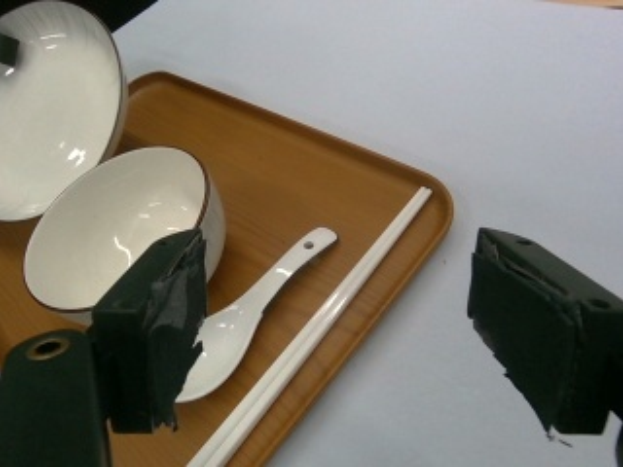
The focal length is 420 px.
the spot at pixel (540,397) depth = 7.6 cm
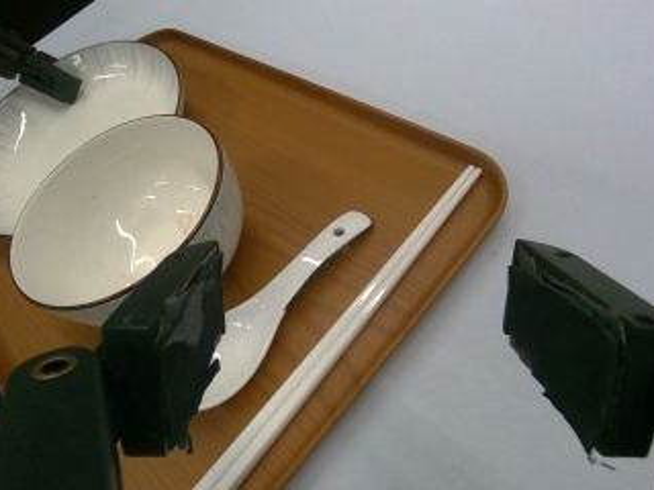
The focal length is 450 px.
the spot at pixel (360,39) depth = 34.4 cm
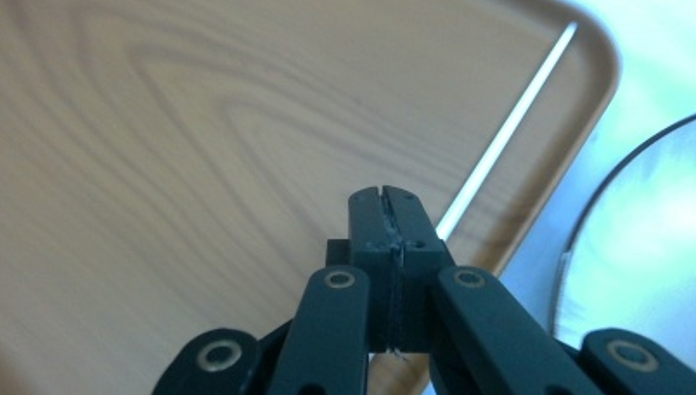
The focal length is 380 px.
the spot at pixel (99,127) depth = 17.9 cm
